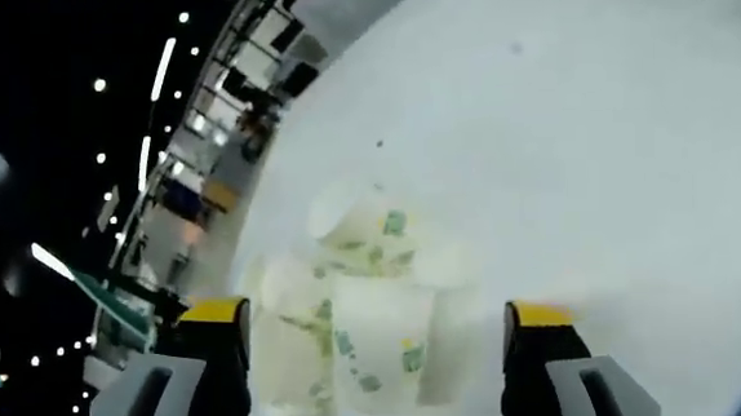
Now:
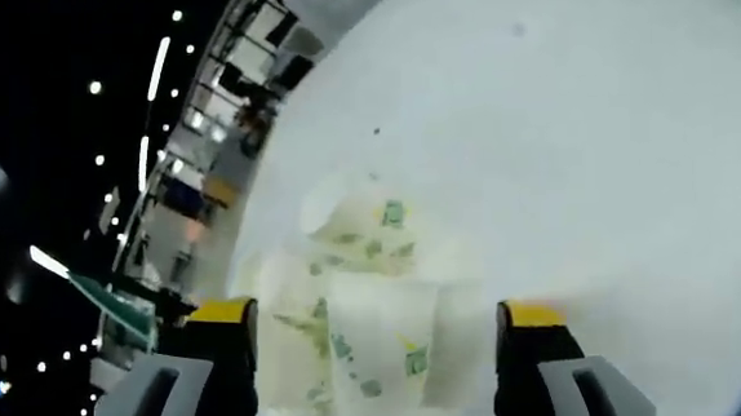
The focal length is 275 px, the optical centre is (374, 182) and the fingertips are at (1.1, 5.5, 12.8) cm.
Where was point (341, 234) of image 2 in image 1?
[346, 241]
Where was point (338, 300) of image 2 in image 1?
[344, 301]
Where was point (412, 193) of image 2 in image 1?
[414, 201]
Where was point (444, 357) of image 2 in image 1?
[439, 356]
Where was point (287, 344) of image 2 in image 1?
[291, 343]
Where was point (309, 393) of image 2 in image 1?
[311, 389]
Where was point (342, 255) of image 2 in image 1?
[344, 261]
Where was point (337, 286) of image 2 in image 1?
[343, 288]
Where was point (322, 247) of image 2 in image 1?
[327, 252]
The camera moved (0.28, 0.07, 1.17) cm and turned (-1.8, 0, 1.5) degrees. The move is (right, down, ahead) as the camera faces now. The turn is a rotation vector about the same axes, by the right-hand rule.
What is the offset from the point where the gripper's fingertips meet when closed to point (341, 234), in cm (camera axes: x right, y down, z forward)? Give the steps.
In image 1: (346, 241)
Lens distortion: small
Corrected for the turn = (346, 241) rotated by (1.8, 0, -1.5) degrees = (348, 233)
Shift in x = 348 - 341 = 7 px, too small to triangulate
Depth by eye: about 15.9 cm
Right of the camera = (x - centre x) * depth / focal length = (341 - 374) * 15.9 / 275 = -1.9 cm
Down from the camera = (y - centre y) * depth / focal length = (234 - 182) * 15.9 / 275 = 3.0 cm
Offset = (right, down, depth) - fingertips = (-1.9, 3.0, 15.9) - (1.1, 5.5, 12.8) = (-3.0, -2.5, 3.1) cm
Between the fingers? no
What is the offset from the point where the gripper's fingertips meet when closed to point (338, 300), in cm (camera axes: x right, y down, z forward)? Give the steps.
In image 1: (344, 301)
Lens distortion: small
Corrected for the turn = (344, 301) rotated by (1.8, 0, -1.5) degrees = (347, 292)
Shift in x = 347 - 338 = 9 px, too small to triangulate
Depth by eye: about 13.8 cm
Right of the camera: about -1.9 cm
Down from the camera: about 6.3 cm
Offset = (right, down, depth) - fingertips = (-1.9, 6.3, 13.8) - (1.1, 5.5, 12.8) = (-3.0, 0.8, 1.0) cm
Between the fingers? maybe
